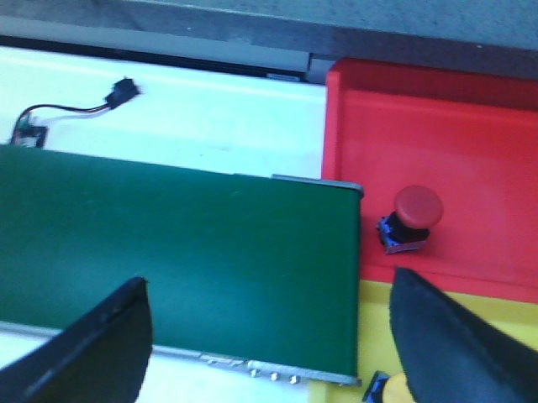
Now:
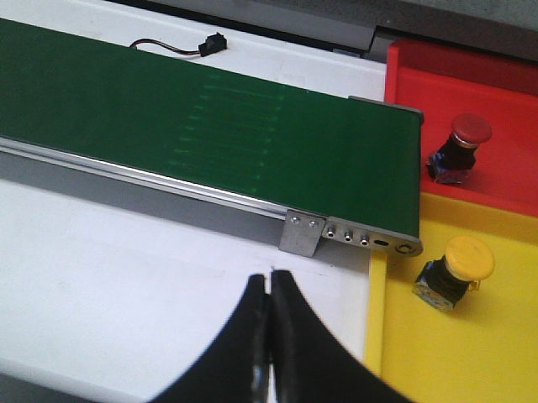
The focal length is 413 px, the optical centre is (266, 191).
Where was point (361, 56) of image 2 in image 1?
[300, 79]
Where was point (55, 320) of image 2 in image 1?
out of view
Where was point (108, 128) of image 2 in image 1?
out of view
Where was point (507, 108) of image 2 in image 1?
[471, 130]
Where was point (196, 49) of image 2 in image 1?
[102, 102]
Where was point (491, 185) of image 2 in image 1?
[452, 244]
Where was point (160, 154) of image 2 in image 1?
[42, 304]
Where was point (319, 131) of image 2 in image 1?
[237, 235]
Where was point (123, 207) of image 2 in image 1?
[26, 342]
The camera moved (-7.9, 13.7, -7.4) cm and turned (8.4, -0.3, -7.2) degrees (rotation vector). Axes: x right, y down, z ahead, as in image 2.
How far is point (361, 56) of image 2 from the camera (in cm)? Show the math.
In image 1: (300, 79)
Lens distortion: small
With the camera's turn undone = (300, 79) rotated by (-8.4, 0.3, 7.2) degrees = (311, 147)
Parallax in y = 147 - 56 = 91 px
Pixels from centre = 147 - 191 = -44 px
Depth = (focal length × move down - pixels from centre × move ahead) / parallax = (413 × 13.7 - (-44) × (-7.4)) / 91 = (5658.1 - 325.6) / 91 = 5332.5 / 91 = 58.6 cm
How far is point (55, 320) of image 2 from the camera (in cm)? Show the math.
In image 1: out of view, so can't triangulate
Depth ≈ 34.3 cm
